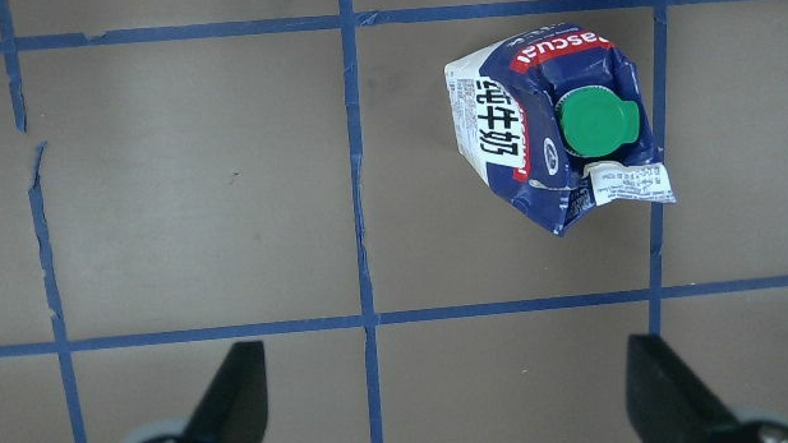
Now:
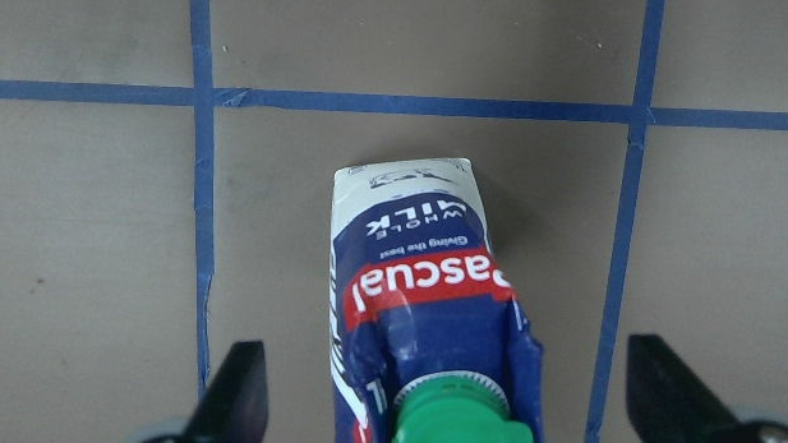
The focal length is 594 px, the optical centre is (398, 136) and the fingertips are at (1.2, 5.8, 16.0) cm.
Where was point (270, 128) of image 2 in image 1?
[395, 38]
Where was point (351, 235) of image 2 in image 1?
[496, 54]
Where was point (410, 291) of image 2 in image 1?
[553, 51]
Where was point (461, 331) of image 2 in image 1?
[587, 65]
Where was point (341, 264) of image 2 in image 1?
[497, 66]
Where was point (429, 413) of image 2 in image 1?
[578, 100]
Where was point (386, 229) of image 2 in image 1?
[522, 40]
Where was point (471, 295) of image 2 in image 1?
[589, 48]
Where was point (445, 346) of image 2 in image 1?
[579, 73]
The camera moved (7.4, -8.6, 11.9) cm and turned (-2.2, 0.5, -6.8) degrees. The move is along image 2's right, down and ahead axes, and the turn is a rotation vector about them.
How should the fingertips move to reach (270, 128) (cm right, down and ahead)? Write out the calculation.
In image 1: (395, 38)
Lens distortion: small
Without the rotation = (395, 38) rotated by (2.2, -0.5, 6.8) degrees = (403, 14)
Disparity in x = 403 − 270 = 133 px
Pixels from centre = 403 − 398 = 5 px
Depth = (focal length × move right − pixels from centre × move ahead) / disparity = (594 × 7.4 − 5 × 11.9) / 133 = (4395.6 − 59.5) / 133 = 4336.1 / 133 = 32.6 cm
Right of the camera = (x − centre x) × depth / focal length = (270 − 398) × 32.6 / 594 = -7.0 cm
Down from the camera = (y − centre y) × depth / focal length = (128 − 136) × 32.6 / 594 = -0.4 cm
From the fingertips = (right, down, depth) − fingertips = (-7.0, -0.4, 32.6) − (1.2, 5.8, 16.0) = (-8.2, -6.2, 16.6) cm
Between the fingers? no
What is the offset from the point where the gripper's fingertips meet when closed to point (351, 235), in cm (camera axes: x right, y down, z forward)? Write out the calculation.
In image 1: (496, 54)
Lens distortion: small
Without the rotation = (496, 54) rotated by (2.2, -0.5, 6.8) degrees = (502, 43)
Disparity in y = 43 − 235 = -192 px
Pixels from centre = 43 − 136 = -93 px
Depth = (focal length × move down − pixels from centre × move ahead) / disparity = (594 × (-8.6) − (-93) × 11.9) / (-192) = (-5108.4 − (-1106.7)) / (-192) = -4001.7 / (-192) = 20.8 cm
Right of the camera = (x − centre x) × depth / focal length = (351 − 398) × 20.8 / 594 = -1.6 cm
Down from the camera = (y − centre y) × depth / focal length = (235 − 136) × 20.8 / 594 = 3.5 cm
From the fingertips = (right, down, depth) − fingertips = (-1.6, 3.5, 20.8) − (1.2, 5.8, 16.0) = (-2.8, -2.3, 4.8) cm
Between the fingers? no
